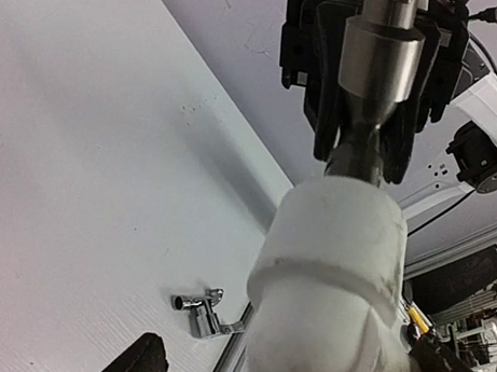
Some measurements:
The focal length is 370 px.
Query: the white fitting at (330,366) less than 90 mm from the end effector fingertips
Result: yes
